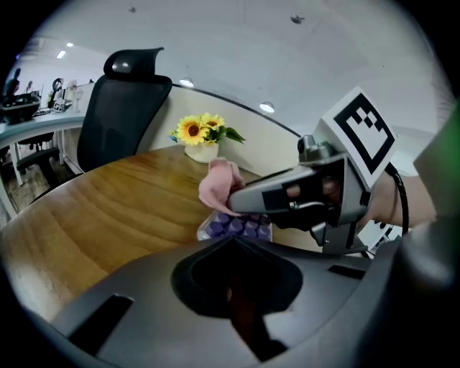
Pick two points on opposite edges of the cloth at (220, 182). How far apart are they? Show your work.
Real size ~ 6.2 cm
Edge pixels: (219, 211), (221, 158)
Apparent size = sqrt((221 - 219)**2 + (211 - 158)**2) = 53 px
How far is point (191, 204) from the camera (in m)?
0.175
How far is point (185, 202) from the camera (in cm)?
17.3
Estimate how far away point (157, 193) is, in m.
0.161
